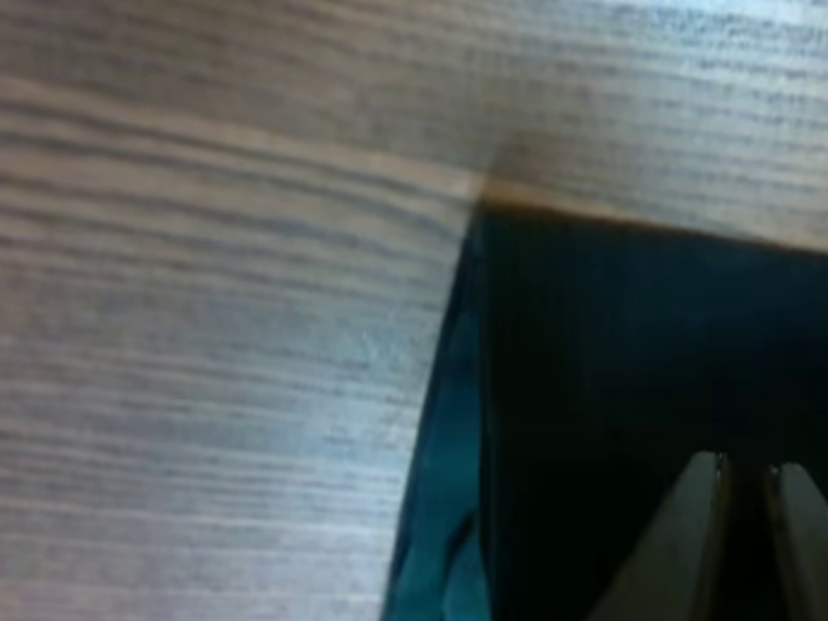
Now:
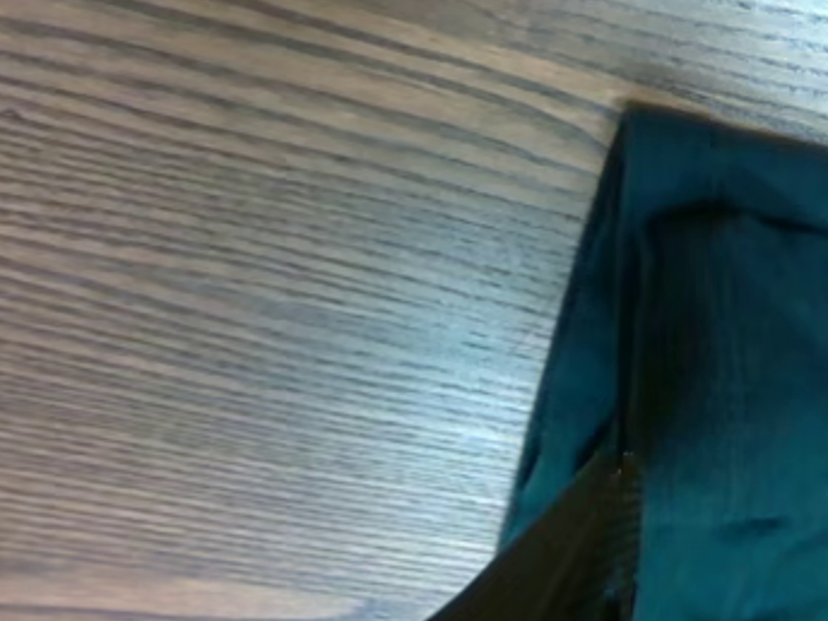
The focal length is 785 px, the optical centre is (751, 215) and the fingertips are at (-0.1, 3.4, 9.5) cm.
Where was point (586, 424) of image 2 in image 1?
[454, 515]
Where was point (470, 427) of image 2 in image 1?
[338, 523]
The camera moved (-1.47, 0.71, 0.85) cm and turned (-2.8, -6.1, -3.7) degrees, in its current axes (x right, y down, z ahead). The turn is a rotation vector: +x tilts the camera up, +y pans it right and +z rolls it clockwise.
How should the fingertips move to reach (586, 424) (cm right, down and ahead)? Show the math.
Match in image 1: (454, 515)
Lens distortion: small
Without the rotation = (454, 515) rotated by (2.8, 6.1, 3.7) degrees = (534, 446)
Parallax in x = 534 - 586 = -52 px
Pixels from centre = 534 - 751 = -217 px
Depth = (focal length · move right - pixels from centre · move ahead) / parallax = (785 · (-1.47) - (-217) · 0.85) / (-52) = (-1153.95 - (-184.45)) / (-52) = -969.5 / (-52) = 18.6 cm
Right of the camera = (x - centre x) · depth / focal length = (586 - 751) · 18.6 / 785 = -3.9 cm
Down from the camera = (y - centre y) · depth / focal length = (424 - 215) · 18.6 / 785 = 5.0 cm
Offset = (right, down, depth) - fingertips = (-3.9, 5.0, 18.6) - (-0.1, 3.4, 9.5) = (-3.8, 1.6, 9.1) cm
Would the fingertips close on that exact spot? no
